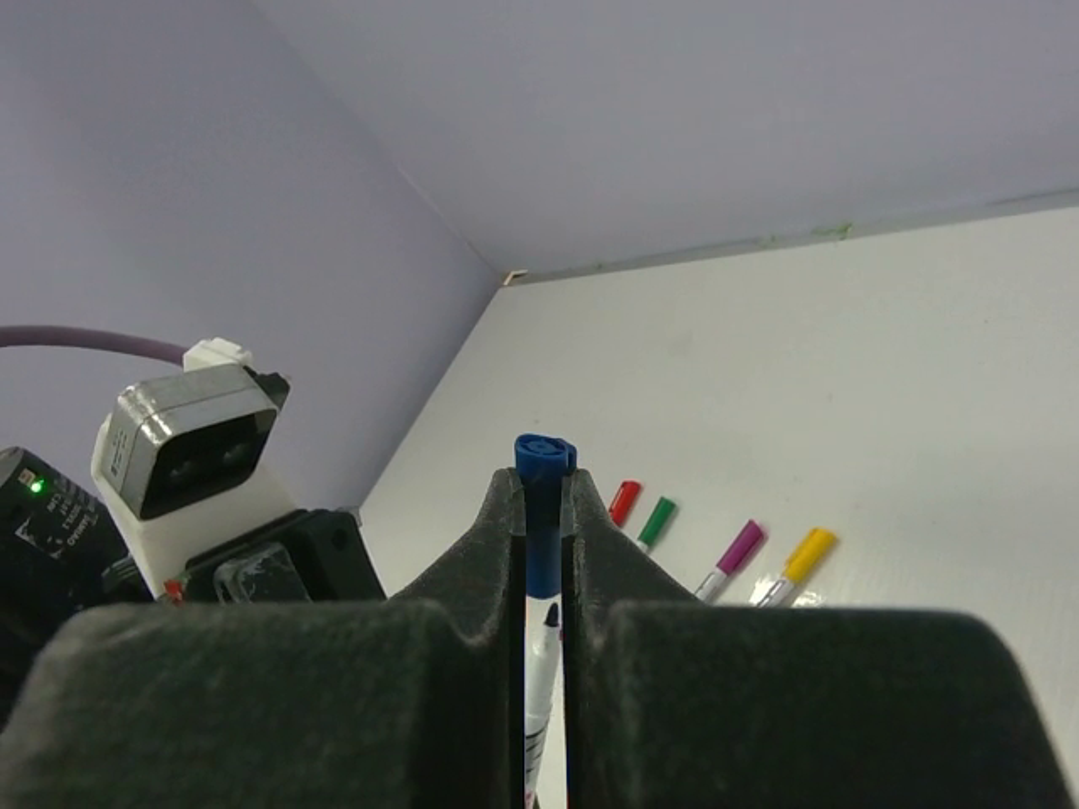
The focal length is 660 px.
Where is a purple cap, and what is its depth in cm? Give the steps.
Position in the image: (751, 535)
Endpoints: (722, 569), (759, 526)
Size in pixels = √((759 − 722)² + (569 − 526)²) = 57 px
Actual size ≈ 4.0 cm
Distance from the camera = focal length × actual size / size in pixels = 660 × 4.0 / 57 = 46.3 cm
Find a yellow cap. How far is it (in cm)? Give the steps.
Position in the image: (818, 540)
Endpoints: (787, 579), (827, 531)
Size in pixels = √((827 − 787)² + (579 − 531)²) = 62 px
Actual size ≈ 4.0 cm
Distance from the camera = focal length × actual size / size in pixels = 660 × 4.0 / 62 = 42.6 cm
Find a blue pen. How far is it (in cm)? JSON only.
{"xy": [545, 459], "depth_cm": 13.7}
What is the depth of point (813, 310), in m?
0.558
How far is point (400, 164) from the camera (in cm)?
87.2
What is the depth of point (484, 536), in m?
0.103
